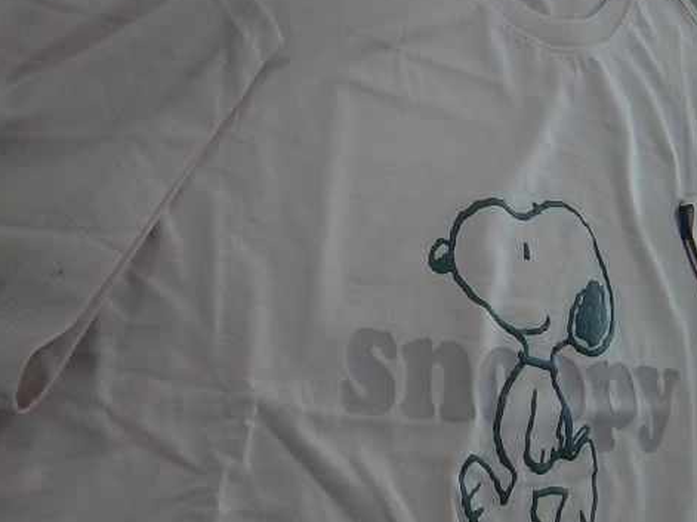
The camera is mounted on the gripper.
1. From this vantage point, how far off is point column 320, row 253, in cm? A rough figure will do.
28 cm.
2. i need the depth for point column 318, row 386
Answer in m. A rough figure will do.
0.27 m.
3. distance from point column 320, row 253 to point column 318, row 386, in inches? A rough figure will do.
2 in.
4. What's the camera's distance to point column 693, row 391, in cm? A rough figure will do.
39 cm.
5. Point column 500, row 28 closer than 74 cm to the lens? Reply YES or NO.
YES.
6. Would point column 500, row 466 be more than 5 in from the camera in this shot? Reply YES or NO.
YES.
